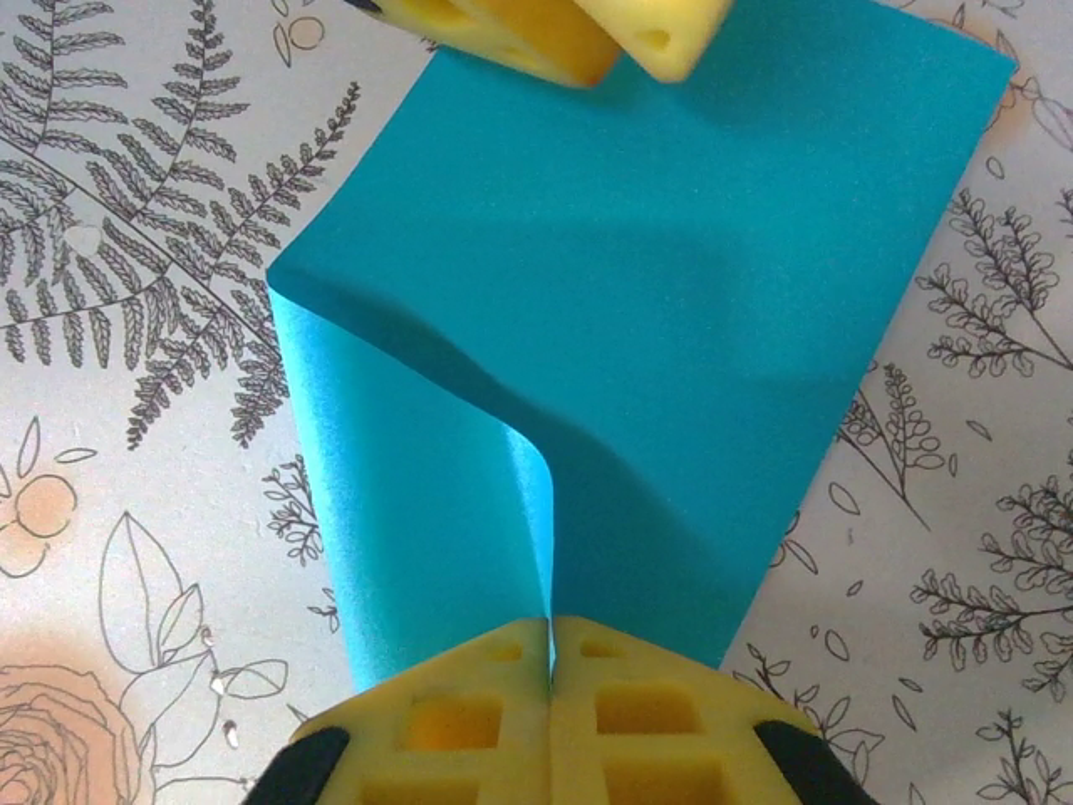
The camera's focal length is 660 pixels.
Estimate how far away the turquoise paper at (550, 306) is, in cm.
11.6
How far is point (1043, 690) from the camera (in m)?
0.103
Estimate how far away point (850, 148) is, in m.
0.118
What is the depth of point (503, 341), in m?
0.111
